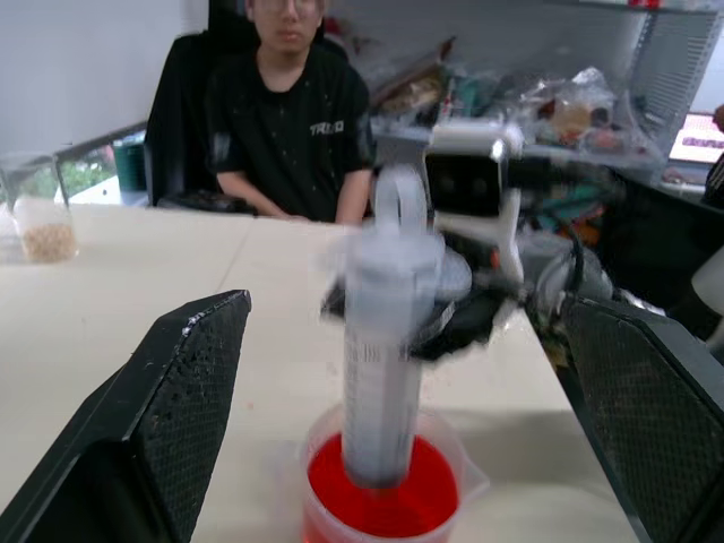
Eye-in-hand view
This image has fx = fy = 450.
<question>The person at pixel x=289, y=102 further away than pixel x=108, y=393?</question>
<answer>yes</answer>
<question>pixel x=565, y=183 or pixel x=188, y=446 nearer to camera
Answer in a sentence.</question>
<answer>Of the two, pixel x=565, y=183 and pixel x=188, y=446, the one nearest the camera is pixel x=188, y=446.</answer>
<question>Straight-line distance, the person at pixel x=289, y=102 to pixel x=565, y=183? Roughly is fine. Answer in a sentence.</question>
<answer>The distance from the person at pixel x=289, y=102 to pixel x=565, y=183 is 95 centimetres.</answer>
<question>depth of pixel x=594, y=337
Roughly is fine. Answer in a sentence.</question>
<answer>The camera is separated from pixel x=594, y=337 by 8 centimetres.</answer>
<question>Find the real distance, not the image one, between pixel x=467, y=240 and pixel x=594, y=337. Roughly is fine. Answer in a sentence.</question>
<answer>The estimated distance from pixel x=594, y=337 to pixel x=467, y=240 is 16 centimetres.</answer>
<question>the camera and pixel x=583, y=255 less than 20 centimetres apart?</question>
<answer>no</answer>
<question>What's the depth of pixel x=562, y=407 in this frame? Roughly is fine. Answer in a sentence.</question>
<answer>The camera sees pixel x=562, y=407 at a depth of 42 centimetres.</answer>
